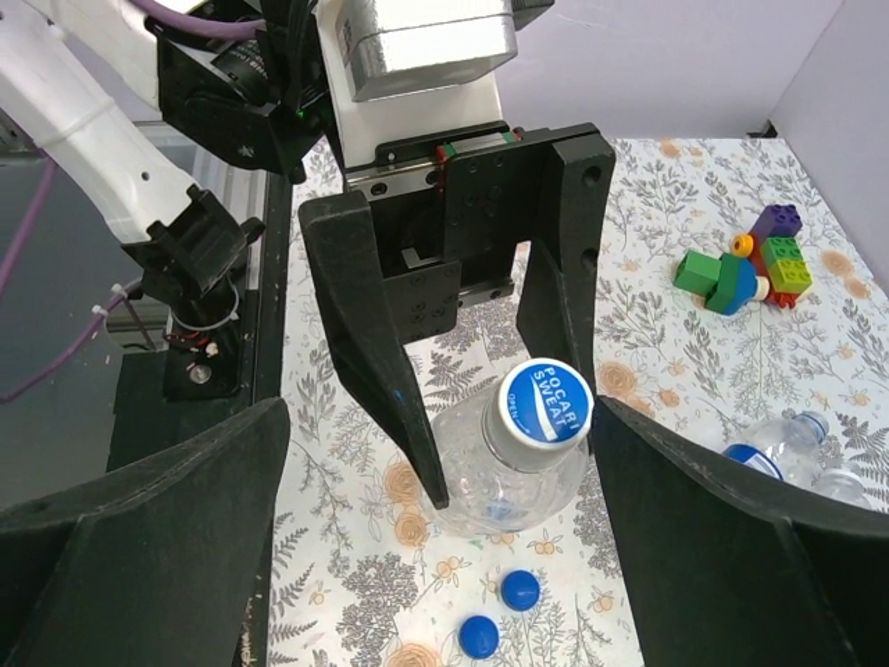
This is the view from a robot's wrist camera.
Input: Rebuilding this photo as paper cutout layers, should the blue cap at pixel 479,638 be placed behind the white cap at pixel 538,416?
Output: yes
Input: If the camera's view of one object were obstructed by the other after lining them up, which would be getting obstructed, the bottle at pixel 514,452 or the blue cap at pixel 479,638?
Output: the blue cap
